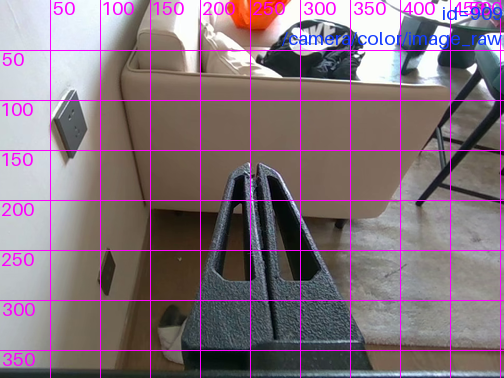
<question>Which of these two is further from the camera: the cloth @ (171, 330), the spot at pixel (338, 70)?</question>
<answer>My answer is the spot at pixel (338, 70).</answer>
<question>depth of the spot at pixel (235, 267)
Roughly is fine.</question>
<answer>Close to 1242 mm.</answer>
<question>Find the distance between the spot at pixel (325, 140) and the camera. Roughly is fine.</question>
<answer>The spot at pixel (325, 140) sits about 987 mm away.</answer>
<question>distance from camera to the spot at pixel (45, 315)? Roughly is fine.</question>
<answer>The spot at pixel (45, 315) sits about 503 mm away.</answer>
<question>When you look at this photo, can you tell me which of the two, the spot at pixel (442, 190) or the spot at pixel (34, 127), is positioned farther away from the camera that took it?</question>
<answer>It would be the spot at pixel (442, 190).</answer>
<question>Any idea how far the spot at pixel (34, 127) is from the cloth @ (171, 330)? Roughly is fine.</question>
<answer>roughly 793 mm</answer>
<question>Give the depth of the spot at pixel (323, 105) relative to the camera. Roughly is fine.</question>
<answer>About 903 mm.</answer>
